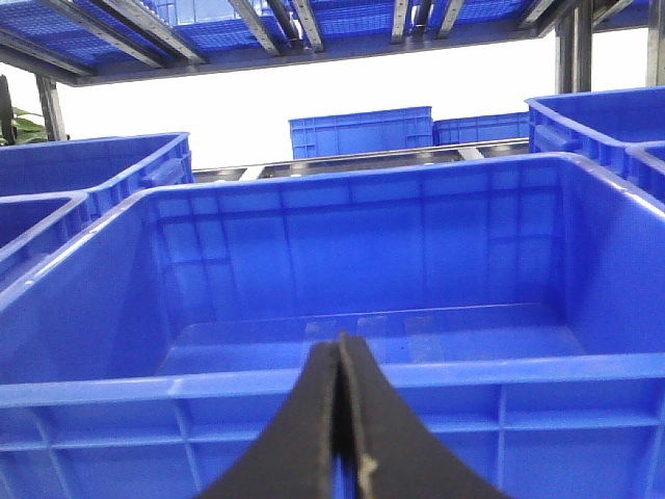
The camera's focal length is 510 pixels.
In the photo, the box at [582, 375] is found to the right of the gripper.
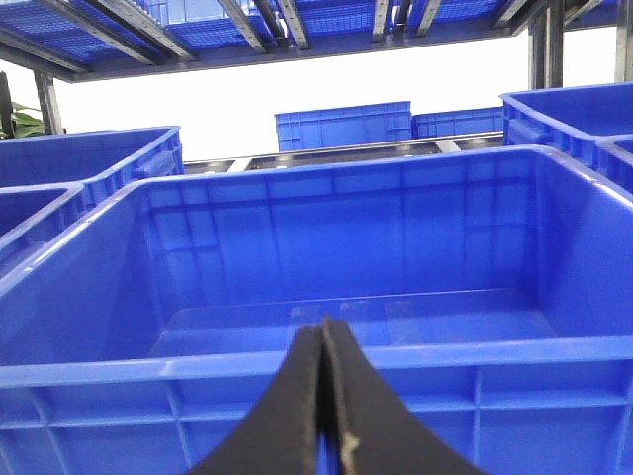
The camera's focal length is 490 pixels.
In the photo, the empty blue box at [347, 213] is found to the right of the gripper.
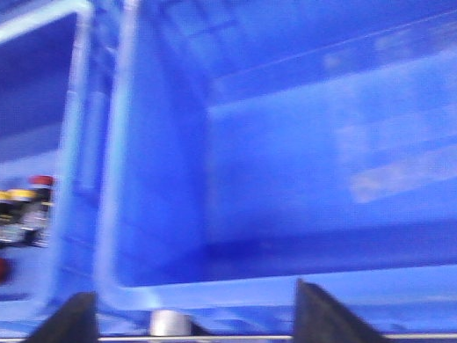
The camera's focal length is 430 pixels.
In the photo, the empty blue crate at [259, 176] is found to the right of the gripper.
